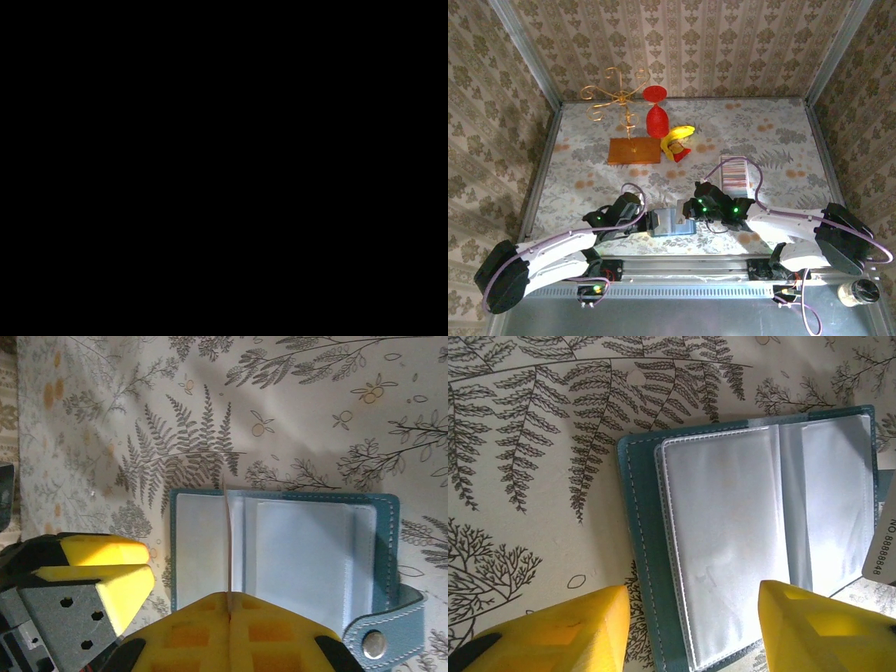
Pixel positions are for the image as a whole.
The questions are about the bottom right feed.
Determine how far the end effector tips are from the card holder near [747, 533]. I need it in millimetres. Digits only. 43
